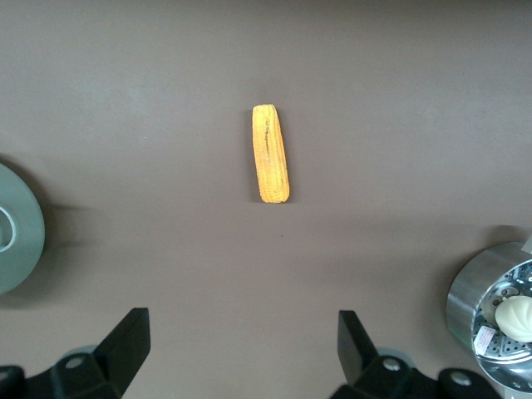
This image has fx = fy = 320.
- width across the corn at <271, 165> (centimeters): 4.9
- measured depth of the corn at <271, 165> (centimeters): 49.5
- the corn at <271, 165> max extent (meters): 0.151
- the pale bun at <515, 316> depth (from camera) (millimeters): 546
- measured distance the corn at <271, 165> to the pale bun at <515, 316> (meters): 0.491
